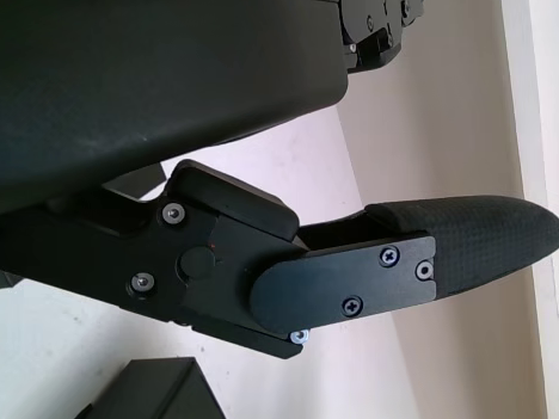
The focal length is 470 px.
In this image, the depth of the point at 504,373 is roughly 0.640 m.
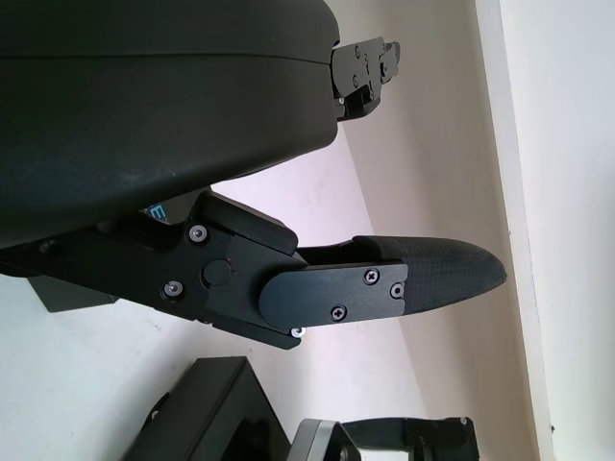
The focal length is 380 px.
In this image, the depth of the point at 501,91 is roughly 0.409 m.
